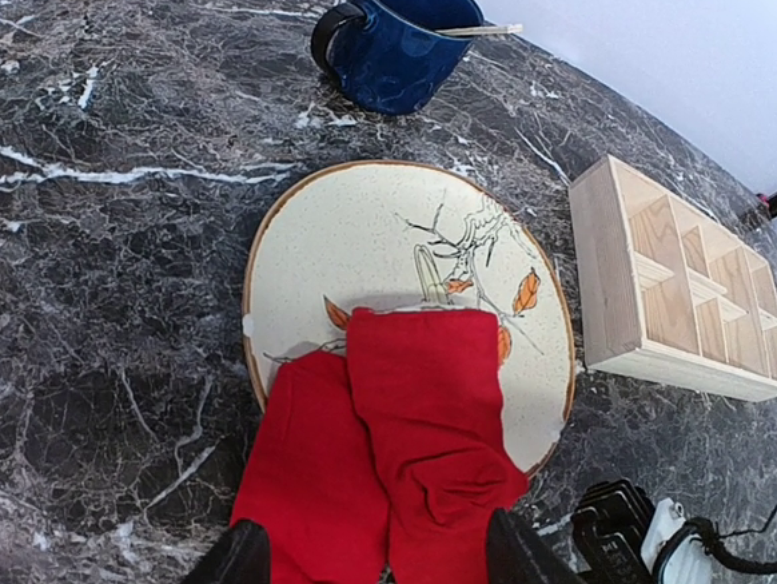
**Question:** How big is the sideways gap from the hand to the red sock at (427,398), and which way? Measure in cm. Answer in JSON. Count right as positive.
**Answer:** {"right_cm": 2.7}

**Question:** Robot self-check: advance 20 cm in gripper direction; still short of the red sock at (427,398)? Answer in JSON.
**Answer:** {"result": false}

